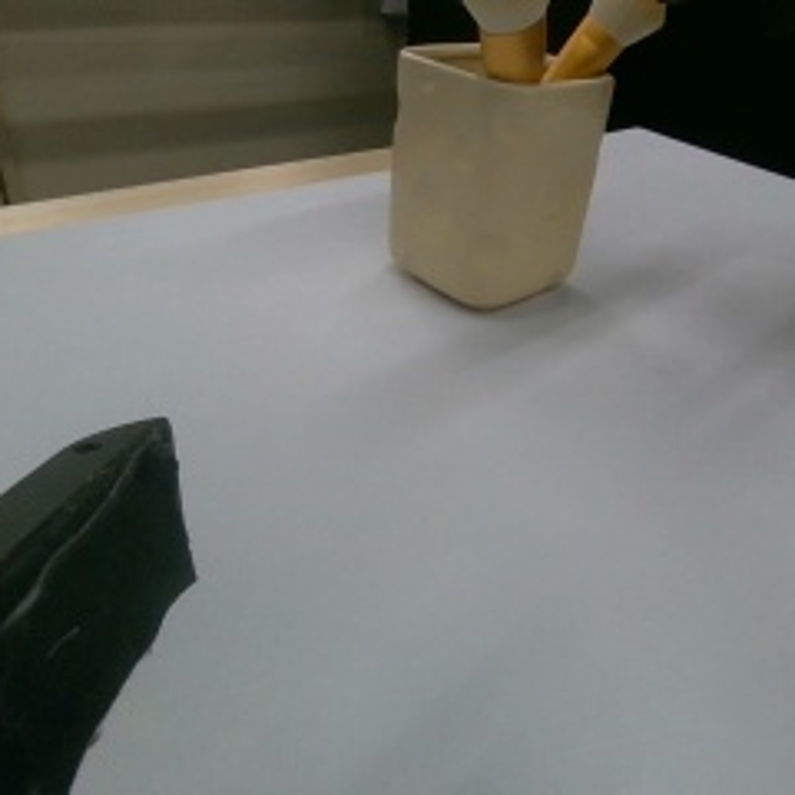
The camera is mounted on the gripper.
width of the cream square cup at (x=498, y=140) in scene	0.099 meters
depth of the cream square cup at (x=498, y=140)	0.305 meters
